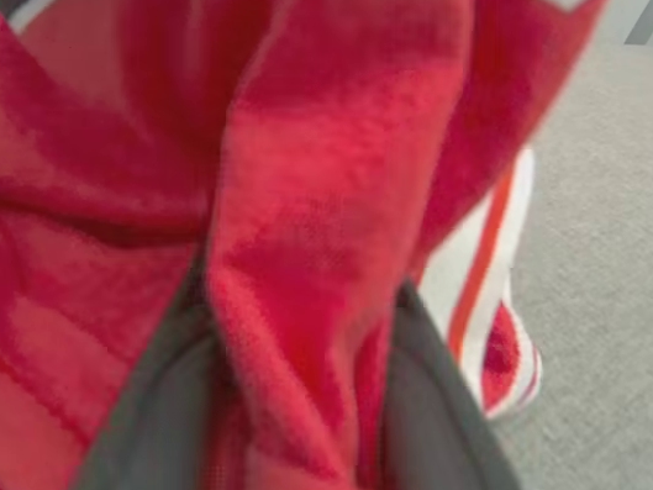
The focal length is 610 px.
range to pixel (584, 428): 16.2 centimeters
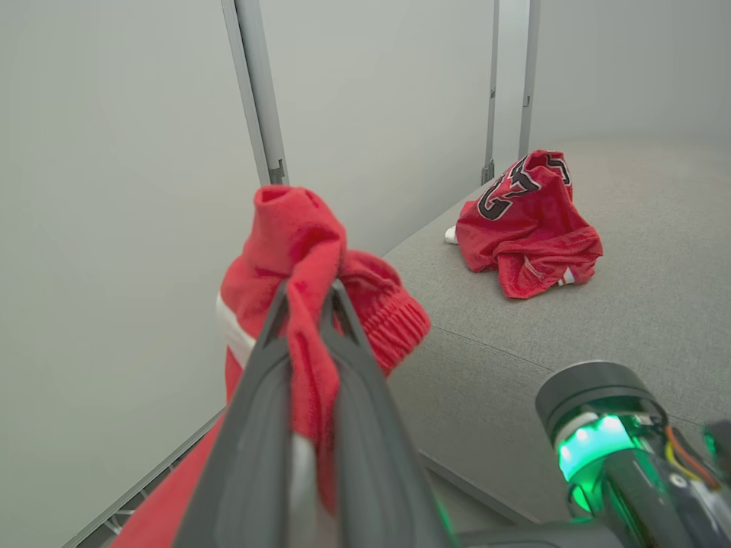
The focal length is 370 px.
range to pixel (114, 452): 54.6 centimeters
